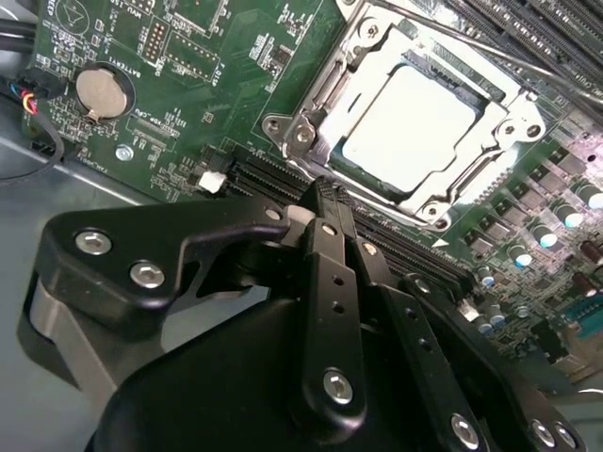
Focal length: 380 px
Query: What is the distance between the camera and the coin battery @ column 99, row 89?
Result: 14.7 centimeters.
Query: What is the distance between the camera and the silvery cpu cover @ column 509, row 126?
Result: 15.0 centimeters.
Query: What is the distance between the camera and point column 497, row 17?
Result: 13.1 centimeters.
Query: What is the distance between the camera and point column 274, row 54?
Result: 14.2 centimeters.
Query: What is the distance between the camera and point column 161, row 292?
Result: 6.7 centimeters.
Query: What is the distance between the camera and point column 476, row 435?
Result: 6.5 centimeters.
